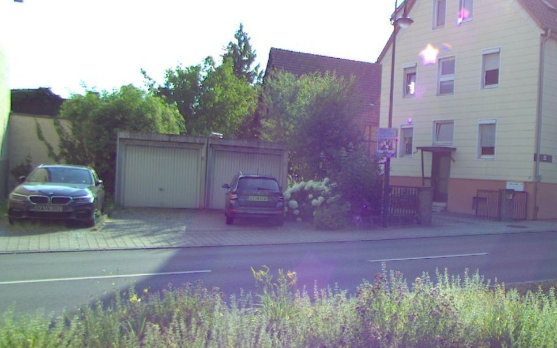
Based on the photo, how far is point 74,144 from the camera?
897 inches

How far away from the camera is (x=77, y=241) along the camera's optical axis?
12643 millimetres

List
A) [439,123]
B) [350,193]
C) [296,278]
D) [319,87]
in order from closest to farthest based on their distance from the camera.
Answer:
[296,278], [350,193], [319,87], [439,123]

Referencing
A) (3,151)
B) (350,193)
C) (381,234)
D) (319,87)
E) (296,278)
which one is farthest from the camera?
(3,151)

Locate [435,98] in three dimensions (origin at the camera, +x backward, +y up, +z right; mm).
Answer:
(-24869, 3275, 7083)

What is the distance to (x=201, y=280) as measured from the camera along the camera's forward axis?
8.11 m

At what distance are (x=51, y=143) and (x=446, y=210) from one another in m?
15.3

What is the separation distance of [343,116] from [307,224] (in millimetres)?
5559

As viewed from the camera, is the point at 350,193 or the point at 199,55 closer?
the point at 350,193

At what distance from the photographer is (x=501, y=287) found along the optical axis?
22.2ft

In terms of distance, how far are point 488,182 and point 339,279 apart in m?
15.9

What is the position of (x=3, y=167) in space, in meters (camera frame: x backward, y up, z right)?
(-21.60, 0.18, -9.39)

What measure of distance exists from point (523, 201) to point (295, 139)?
8976 millimetres

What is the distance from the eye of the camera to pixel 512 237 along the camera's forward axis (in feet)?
46.3

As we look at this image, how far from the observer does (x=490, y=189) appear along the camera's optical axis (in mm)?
21936

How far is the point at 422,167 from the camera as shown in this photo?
25.6 meters

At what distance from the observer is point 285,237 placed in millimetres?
13924

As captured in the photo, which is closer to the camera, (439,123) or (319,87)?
(319,87)

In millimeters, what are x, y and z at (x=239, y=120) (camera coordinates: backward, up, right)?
(-41791, 3701, -2669)

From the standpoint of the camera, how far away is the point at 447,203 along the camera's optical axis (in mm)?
23970

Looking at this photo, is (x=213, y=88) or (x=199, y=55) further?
(x=199, y=55)

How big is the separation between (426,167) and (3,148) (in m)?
16.7

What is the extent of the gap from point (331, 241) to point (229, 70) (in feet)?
129
